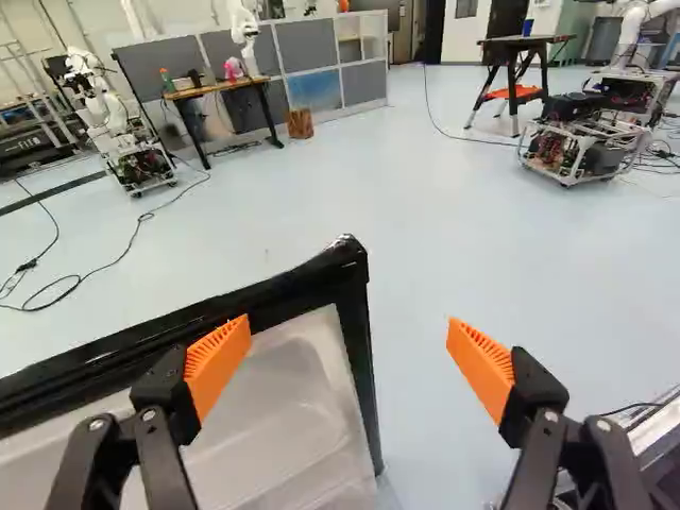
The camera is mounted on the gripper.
* **more distant: pixel column 619, row 461 or pixel column 437, row 143:** Pixel column 437, row 143.
* **true distance pixel column 427, row 126 to pixel column 619, row 461:** 378 centimetres.
* **z offset pixel column 427, row 126 from pixel column 497, row 405:** 313 centimetres.
* **pixel column 262, row 72 camera distance:** 320 centimetres.
